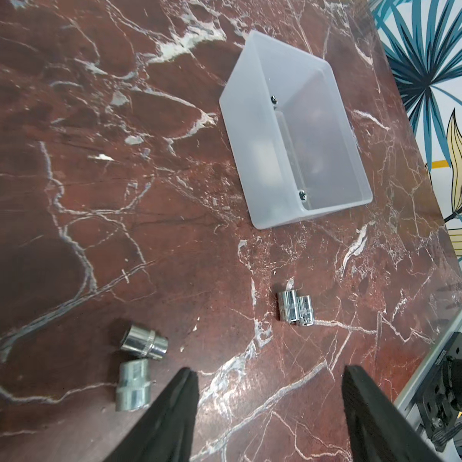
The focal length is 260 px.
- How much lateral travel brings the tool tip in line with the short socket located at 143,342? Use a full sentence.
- The lateral move that lines the hand up with the short socket located at 143,342 is 0.076 metres to the left.
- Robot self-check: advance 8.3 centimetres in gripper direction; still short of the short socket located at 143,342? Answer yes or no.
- No
